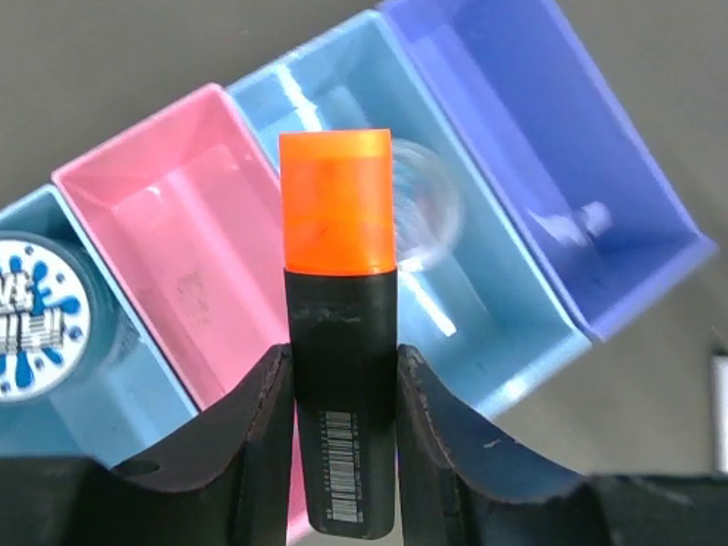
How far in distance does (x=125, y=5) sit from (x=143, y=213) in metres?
0.11

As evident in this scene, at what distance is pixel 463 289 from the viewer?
0.31 m

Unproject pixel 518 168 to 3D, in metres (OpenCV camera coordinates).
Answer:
(0.086, -0.058, 0.324)

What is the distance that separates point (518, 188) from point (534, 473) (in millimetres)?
272

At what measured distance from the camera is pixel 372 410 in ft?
0.45

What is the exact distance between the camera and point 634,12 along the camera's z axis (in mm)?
349

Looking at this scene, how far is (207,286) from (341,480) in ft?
0.55

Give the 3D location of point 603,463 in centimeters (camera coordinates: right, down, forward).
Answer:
(13.5, 10.7, 32.4)

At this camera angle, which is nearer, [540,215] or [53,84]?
[53,84]

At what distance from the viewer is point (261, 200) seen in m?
0.29

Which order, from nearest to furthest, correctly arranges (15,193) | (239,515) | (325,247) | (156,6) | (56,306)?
(239,515), (325,247), (56,306), (15,193), (156,6)

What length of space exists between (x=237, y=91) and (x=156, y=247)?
0.10 m

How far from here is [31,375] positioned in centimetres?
20.2

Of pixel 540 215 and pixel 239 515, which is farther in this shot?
pixel 540 215

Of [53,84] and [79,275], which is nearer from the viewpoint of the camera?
[79,275]

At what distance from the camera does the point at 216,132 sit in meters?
0.27

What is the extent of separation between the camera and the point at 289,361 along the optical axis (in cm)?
13.0

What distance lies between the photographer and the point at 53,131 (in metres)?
0.28

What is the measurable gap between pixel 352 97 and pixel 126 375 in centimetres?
18.3

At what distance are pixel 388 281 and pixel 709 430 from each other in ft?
0.98

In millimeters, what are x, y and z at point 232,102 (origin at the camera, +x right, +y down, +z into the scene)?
(-52, -68, 226)

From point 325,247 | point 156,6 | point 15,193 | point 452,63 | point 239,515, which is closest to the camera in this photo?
point 239,515

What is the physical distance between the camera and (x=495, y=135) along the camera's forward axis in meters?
0.32
